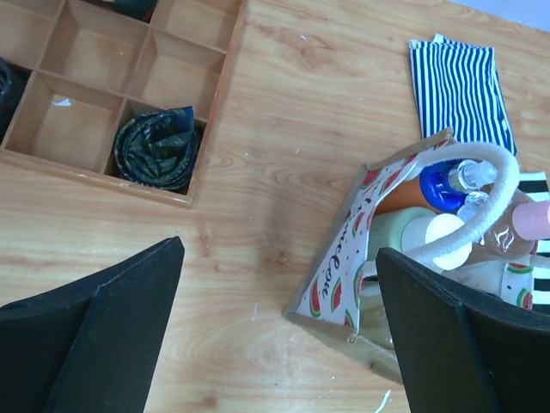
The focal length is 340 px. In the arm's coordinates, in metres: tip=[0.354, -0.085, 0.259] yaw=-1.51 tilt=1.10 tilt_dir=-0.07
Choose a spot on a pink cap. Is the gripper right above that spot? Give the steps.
Pink cap: at (529, 215)
Spot straight below the gripper: (226, 269)
Error right in the picture ≈ 0.219 m
Error up in the picture ≈ 0.044 m
Picture right, in the arm's axes = (cos(yaw), sin(yaw)) = (cos(-1.51), sin(-1.51)) = (0.061, -0.998)
Picture up, in the arm's axes = (-sin(yaw), cos(yaw)) = (0.998, 0.061)
Move = error right × picture right + error up × picture up = 0.219 × (0.061, -0.998) + 0.044 × (0.998, 0.061) = (0.057, -0.216) m
Goal = tip + move = (0.354, -0.085) + (0.057, -0.216) = (0.411, -0.301) m
Distance to move = √(0.057² + (-0.216)²) = 0.223 m
Lined up (within 0.02 m)? 0.223 ≥ 0.02, so no
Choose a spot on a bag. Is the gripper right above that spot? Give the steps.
Bag: at (339, 290)
Spot straight below the gripper: (226, 269)
Error right in the picture ≈ 0.088 m
Error up in the picture ≈ -0.018 m
Picture right, in the arm's axes = (cos(yaw), sin(yaw)) = (cos(-1.51), sin(-1.51)) = (0.061, -0.998)
Picture up, in the arm's axes = (-sin(yaw), cos(yaw)) = (0.998, 0.061)
Move = error right × picture right + error up × picture up = 0.088 × (0.061, -0.998) + (-0.018) × (0.998, 0.061) = (-0.013, -0.089) m
Goal = tip + move = (0.354, -0.085) + (-0.013, -0.089) = (0.341, -0.174) m
Distance to move = √((-0.013)² + (-0.089)²) = 0.090 m
Lined up (within 0.02 m)? 0.090 ≥ 0.02, so no
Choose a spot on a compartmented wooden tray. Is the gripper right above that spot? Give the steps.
Compartmented wooden tray: at (100, 66)
Spot straight below the gripper: (226, 269)
Error right in the picture ≈ -0.158 m
Error up in the picture ≈ 0.218 m
Picture right, in the arm's axes = (cos(yaw), sin(yaw)) = (cos(-1.51), sin(-1.51)) = (0.061, -0.998)
Picture up, in the arm's axes = (-sin(yaw), cos(yaw)) = (0.998, 0.061)
Move = error right × picture right + error up × picture up = -0.158 × (0.061, -0.998) + 0.218 × (0.998, 0.061) = (0.208, 0.171) m
Goal = tip + move = (0.354, -0.085) + (0.208, 0.171) = (0.562, 0.086) m
Distance to move = √(0.208² + 0.171²) = 0.269 m
Lined up (within 0.02 m)? 0.269 ≥ 0.02, so no
